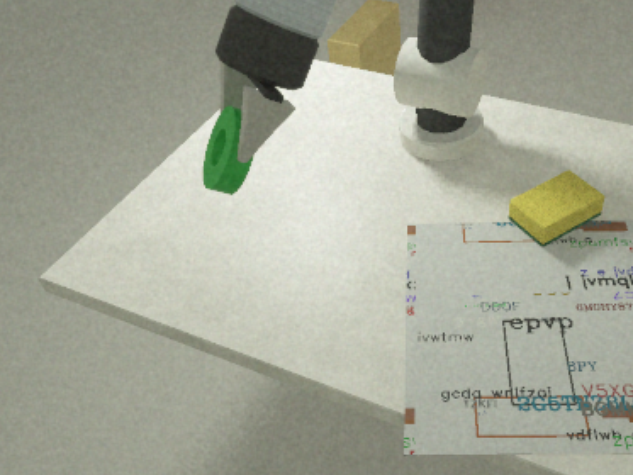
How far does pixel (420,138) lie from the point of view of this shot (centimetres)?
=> 105cm.
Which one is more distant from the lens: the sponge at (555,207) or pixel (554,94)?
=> Pixel (554,94).
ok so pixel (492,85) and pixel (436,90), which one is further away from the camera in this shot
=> Pixel (492,85).
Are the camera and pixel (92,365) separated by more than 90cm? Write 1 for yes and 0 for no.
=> 1
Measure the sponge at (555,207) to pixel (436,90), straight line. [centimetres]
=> 24cm.
